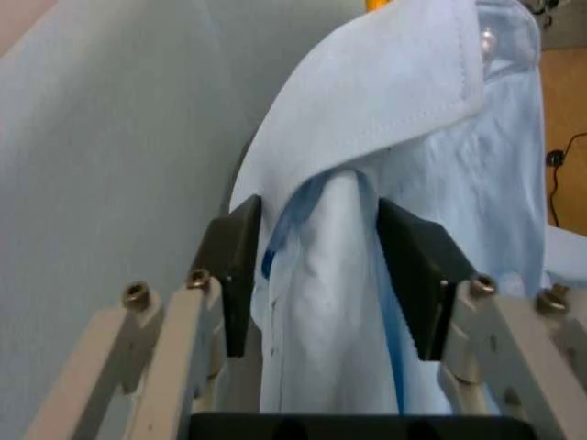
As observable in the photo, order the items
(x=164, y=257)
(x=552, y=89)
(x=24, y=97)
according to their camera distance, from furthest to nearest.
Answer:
(x=552, y=89) → (x=164, y=257) → (x=24, y=97)

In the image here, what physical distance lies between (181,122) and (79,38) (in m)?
0.192

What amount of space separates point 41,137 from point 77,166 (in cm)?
4.5

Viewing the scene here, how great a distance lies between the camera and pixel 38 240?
0.349m

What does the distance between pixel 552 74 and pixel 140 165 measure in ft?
5.200

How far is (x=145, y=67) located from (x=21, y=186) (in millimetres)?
238

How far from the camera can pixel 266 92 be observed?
2.350 feet

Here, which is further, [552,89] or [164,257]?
[552,89]

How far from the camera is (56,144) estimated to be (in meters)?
0.368

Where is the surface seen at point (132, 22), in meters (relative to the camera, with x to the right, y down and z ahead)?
(-0.256, -0.241, 0.475)

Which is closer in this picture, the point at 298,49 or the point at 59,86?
the point at 59,86

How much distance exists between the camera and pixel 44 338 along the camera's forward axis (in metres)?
0.354

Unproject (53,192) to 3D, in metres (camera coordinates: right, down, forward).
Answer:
(-0.294, -0.027, 0.364)

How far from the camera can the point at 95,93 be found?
41.6cm

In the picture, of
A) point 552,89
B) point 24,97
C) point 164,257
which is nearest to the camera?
point 24,97

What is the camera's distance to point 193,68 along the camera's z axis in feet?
1.981

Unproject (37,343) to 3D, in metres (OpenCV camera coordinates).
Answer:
(-0.299, 0.108, 0.346)

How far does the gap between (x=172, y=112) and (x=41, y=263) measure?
0.290 metres

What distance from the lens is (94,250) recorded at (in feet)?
1.358

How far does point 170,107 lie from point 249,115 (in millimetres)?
249

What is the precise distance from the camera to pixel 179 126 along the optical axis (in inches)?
22.50

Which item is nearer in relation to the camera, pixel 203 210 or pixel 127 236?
pixel 127 236

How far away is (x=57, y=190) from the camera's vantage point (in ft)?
1.205
